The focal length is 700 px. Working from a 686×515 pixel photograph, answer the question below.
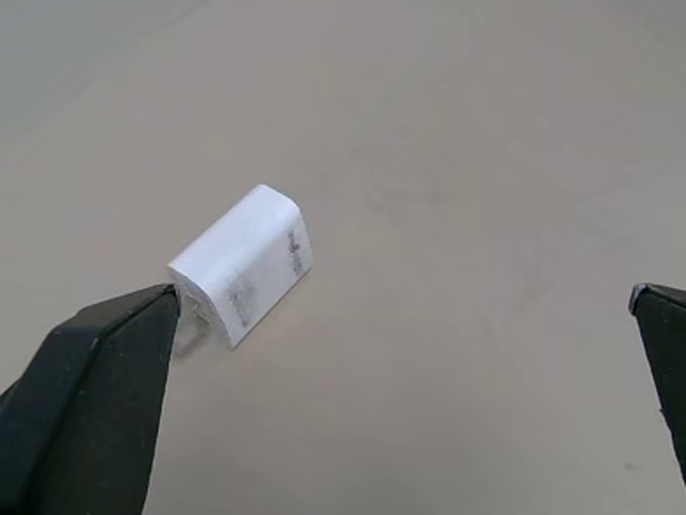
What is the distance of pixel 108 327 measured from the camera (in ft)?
0.254

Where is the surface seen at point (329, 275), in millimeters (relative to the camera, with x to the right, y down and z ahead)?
(-5, 6, 248)

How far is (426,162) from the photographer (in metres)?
0.276

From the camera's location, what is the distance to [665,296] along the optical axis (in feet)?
0.315

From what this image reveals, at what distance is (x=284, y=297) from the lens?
0.245m

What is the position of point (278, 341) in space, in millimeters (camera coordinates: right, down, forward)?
(-22, 28, 233)

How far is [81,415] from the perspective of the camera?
6.7cm

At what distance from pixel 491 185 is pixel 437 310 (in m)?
0.061

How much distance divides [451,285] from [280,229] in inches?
2.44

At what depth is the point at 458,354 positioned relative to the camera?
0.217 meters

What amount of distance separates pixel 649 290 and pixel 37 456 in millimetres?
83

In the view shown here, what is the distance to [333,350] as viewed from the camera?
8.93 inches

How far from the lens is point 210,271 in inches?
8.31

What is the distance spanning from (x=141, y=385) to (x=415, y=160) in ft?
0.672

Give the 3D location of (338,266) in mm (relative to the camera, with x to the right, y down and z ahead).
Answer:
(-2, 3, 250)

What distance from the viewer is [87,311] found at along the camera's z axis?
8.6 cm
